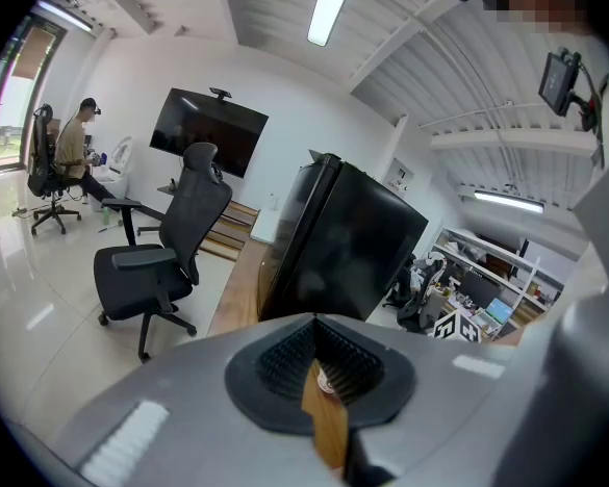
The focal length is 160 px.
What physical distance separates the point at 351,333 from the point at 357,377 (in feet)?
0.081

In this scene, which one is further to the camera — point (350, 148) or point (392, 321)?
point (392, 321)

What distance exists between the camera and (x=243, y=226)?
1875 millimetres

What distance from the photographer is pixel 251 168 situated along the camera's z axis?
1.757m

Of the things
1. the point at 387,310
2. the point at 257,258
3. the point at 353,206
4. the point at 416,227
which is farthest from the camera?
the point at 387,310

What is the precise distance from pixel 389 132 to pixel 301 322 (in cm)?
279.1

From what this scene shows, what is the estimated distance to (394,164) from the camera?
1871mm

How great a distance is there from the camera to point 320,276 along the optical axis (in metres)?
0.399

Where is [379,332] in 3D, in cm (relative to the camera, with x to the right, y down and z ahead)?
(4.2, 5.1, 7.7)

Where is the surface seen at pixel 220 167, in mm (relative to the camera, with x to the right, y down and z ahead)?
(-890, -798, 1443)

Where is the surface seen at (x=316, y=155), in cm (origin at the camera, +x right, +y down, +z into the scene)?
(3.0, -21.7, 35.5)

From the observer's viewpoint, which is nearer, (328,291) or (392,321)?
(328,291)

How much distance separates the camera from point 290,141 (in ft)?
5.661

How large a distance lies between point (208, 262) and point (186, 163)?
119.0 centimetres

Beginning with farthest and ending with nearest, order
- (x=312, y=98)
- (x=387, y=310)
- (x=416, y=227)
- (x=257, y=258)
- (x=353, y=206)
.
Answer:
(x=387, y=310), (x=312, y=98), (x=257, y=258), (x=416, y=227), (x=353, y=206)

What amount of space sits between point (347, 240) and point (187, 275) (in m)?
0.850

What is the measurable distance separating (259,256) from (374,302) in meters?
0.569

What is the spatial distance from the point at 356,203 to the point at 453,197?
381.7 centimetres

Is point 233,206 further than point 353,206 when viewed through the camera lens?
Yes

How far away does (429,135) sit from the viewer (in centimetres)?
179.6

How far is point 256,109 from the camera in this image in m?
1.512

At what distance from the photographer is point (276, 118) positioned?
5.228 feet

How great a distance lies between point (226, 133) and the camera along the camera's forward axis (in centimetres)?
131.2
